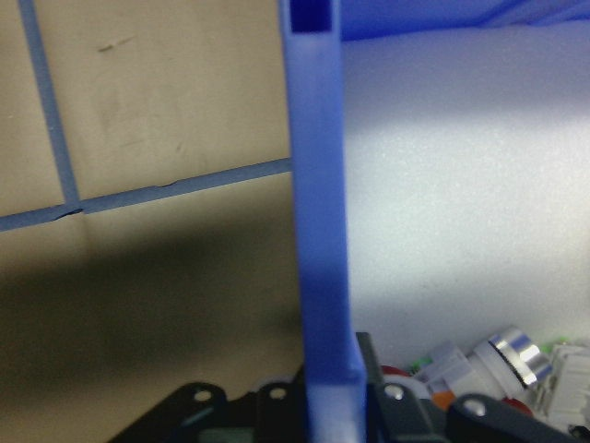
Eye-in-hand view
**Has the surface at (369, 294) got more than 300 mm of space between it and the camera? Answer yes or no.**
no

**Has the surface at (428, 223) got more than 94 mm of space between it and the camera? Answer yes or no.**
yes

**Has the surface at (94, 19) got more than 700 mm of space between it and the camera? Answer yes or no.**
no

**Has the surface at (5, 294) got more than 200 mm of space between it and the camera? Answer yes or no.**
yes

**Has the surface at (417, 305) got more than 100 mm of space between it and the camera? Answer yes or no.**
yes

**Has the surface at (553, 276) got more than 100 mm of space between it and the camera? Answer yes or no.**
yes

